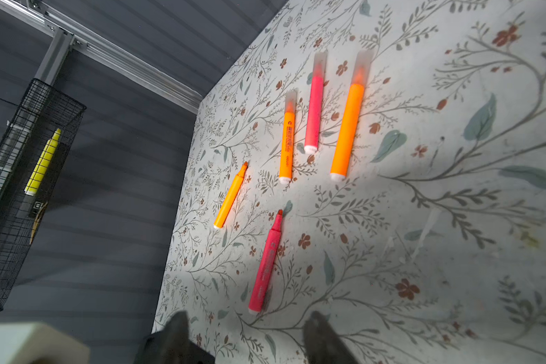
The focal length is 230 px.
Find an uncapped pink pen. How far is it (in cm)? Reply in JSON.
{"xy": [267, 263], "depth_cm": 28.3}
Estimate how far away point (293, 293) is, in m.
0.25
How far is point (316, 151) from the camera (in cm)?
28.1
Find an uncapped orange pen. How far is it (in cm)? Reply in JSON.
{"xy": [231, 196], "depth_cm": 40.1}
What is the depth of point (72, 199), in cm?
55.5
